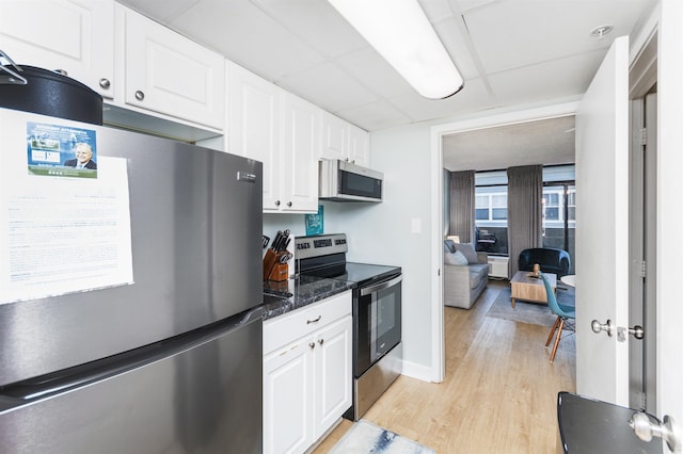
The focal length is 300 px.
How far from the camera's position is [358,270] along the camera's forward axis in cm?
241

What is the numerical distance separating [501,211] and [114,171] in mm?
7201

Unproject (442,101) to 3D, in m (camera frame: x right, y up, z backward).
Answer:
(0.70, 0.87, -2.04)

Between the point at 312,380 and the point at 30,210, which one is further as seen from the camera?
the point at 312,380

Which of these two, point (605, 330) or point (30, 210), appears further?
point (605, 330)

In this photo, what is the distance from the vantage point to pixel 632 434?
80cm

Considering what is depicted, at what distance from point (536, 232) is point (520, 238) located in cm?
29

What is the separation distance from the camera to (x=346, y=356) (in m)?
1.86

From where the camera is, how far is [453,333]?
3.45 m

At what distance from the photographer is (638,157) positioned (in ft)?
4.95

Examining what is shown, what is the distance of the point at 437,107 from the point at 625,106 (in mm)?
1163

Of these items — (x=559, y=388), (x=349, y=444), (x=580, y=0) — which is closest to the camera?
(x=580, y=0)

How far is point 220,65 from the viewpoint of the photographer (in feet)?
4.77

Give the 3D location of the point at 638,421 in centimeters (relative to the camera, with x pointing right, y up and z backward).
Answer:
(59, -39, -59)

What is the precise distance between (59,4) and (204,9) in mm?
445

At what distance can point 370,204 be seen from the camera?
2709 mm

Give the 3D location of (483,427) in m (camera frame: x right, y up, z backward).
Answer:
(0.90, -1.28, -1.87)

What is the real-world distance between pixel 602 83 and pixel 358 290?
1606 mm

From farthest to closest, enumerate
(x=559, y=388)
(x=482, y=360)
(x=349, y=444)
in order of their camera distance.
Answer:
(x=482, y=360), (x=559, y=388), (x=349, y=444)

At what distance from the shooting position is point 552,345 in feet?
10.2

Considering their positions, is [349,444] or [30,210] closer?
[30,210]

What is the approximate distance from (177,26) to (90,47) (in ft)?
1.23

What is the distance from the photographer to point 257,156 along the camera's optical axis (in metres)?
1.63
